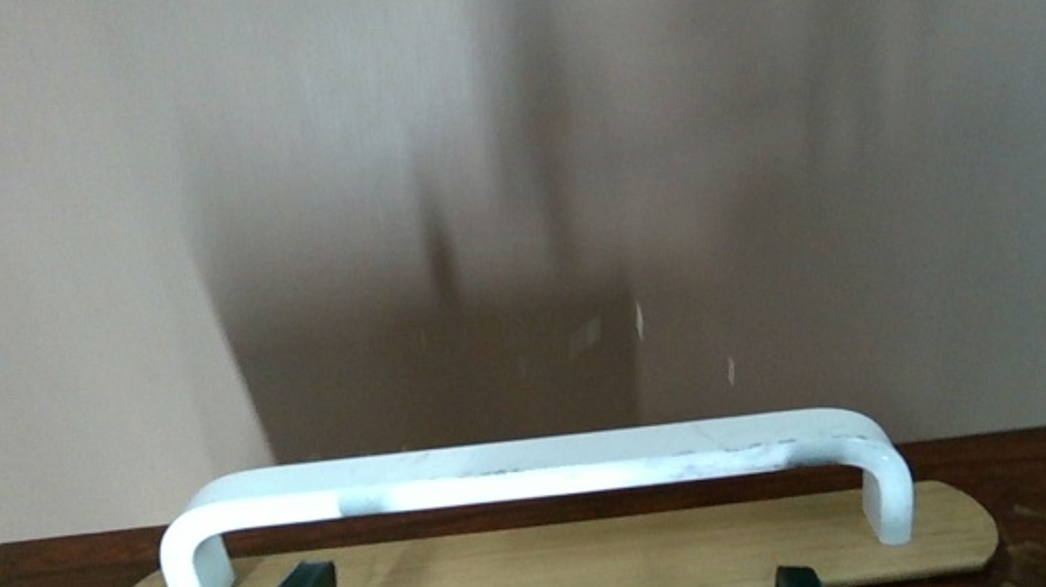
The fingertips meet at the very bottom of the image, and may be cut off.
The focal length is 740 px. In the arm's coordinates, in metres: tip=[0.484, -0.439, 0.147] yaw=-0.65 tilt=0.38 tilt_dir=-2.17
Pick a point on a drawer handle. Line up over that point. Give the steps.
Drawer handle: at (538, 478)
Going straight down, the gripper lands at: (567, 285)
Gap right in the picture ≈ -0.004 m
Gap up in the picture ≈ 0.018 m, ignoring height (the point only appears below the landing spot because of the viewpoint)
Picture right, in the arm's axes = (cos(yaw), sin(yaw)) = (cos(-0.65), sin(-0.65)) = (0.796, -0.605)
Picture up, in the arm's axes = (-sin(yaw), cos(yaw)) = (0.605, 0.796)
Move = gap right × picture right + gap up × picture up = -0.004 × (0.796, -0.605) + 0.018 × (0.605, 0.796) = (0.008, 0.017) m
New position = tip + move = (0.484, -0.439) + (0.008, 0.017) = (0.492, -0.422) m
Length of the move = √(0.008² + 0.017²) = 0.019 m
Lined up already (within 0.02 m)? 0.019 < 0.02, so yes
